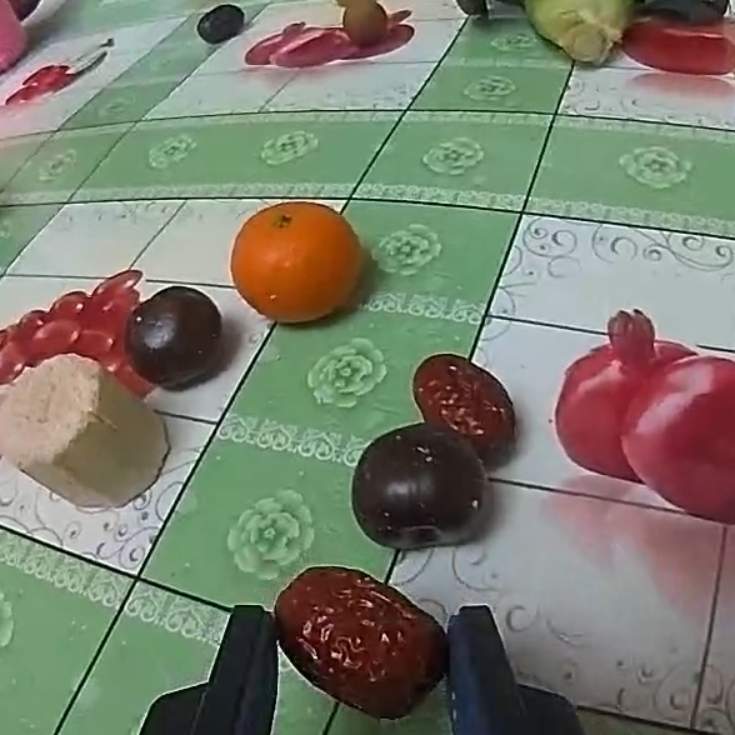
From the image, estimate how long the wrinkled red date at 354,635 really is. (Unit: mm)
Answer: 28 millimeters.
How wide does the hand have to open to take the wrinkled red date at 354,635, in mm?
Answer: 19 millimeters.
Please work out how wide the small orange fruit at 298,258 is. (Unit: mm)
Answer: 36 millimeters.
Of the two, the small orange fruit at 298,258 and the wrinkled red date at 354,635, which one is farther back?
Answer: The small orange fruit.
